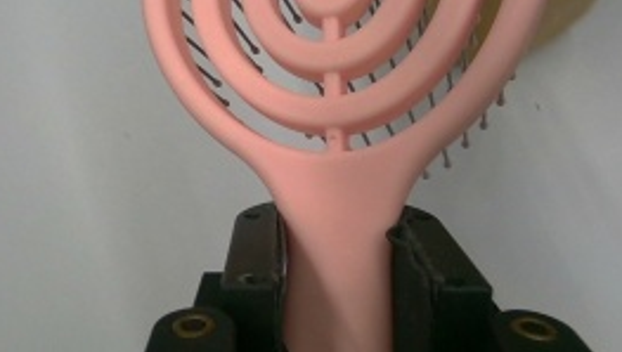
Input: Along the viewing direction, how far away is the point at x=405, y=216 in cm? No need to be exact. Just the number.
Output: 10
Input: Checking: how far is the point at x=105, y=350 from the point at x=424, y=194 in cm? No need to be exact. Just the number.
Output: 15
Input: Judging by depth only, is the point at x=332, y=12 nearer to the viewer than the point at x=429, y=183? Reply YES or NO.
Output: YES
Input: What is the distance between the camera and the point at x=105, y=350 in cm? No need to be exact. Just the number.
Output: 19
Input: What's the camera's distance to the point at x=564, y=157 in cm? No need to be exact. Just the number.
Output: 23
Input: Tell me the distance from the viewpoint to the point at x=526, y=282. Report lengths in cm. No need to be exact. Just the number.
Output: 21
